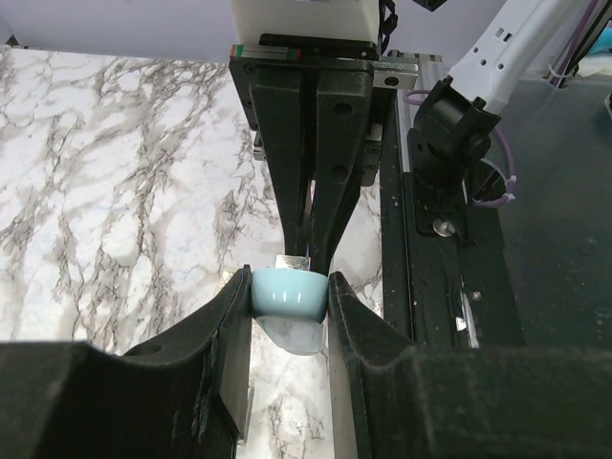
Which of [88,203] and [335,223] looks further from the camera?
[88,203]

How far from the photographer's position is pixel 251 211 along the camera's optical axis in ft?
1.66

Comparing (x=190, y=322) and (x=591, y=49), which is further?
(x=591, y=49)

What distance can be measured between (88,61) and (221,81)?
25.5cm

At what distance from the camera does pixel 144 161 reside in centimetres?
55.0

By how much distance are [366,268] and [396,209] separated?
0.11 meters

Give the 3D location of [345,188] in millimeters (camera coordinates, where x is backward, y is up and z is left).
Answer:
(-185, 22, -18)

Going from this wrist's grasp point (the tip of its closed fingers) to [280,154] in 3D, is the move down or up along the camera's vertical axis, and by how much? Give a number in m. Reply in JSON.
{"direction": "up", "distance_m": 0.056}

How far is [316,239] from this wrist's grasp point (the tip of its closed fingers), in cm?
4.7

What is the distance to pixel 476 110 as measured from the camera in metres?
0.40

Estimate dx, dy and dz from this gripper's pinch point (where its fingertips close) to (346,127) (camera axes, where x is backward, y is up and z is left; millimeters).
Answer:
(-9, 64, -22)

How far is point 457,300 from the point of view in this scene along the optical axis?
17.45 inches

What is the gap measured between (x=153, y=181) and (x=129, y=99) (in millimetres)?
195

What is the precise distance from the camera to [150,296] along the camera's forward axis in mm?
435

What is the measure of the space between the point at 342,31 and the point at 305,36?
0.051ft

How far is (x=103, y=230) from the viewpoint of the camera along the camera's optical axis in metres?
0.48

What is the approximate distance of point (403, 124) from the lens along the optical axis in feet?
2.01

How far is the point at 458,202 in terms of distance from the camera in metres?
0.52

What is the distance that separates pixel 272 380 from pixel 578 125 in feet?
2.07

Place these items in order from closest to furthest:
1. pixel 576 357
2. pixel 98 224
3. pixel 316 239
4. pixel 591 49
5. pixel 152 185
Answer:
pixel 576 357 < pixel 316 239 < pixel 98 224 < pixel 152 185 < pixel 591 49

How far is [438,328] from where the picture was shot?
0.42 meters

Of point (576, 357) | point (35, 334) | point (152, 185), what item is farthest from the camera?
point (152, 185)

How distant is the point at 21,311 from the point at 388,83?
46.9 cm

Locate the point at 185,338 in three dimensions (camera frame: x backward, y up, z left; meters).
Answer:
(-0.083, -0.023, 0.027)

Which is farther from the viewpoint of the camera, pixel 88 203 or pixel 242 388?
pixel 88 203

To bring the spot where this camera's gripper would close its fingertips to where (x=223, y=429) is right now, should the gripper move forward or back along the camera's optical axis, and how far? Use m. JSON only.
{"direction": "back", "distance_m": 0.064}

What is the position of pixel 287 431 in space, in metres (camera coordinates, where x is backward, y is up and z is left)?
(-0.364, -0.193, 0.021)
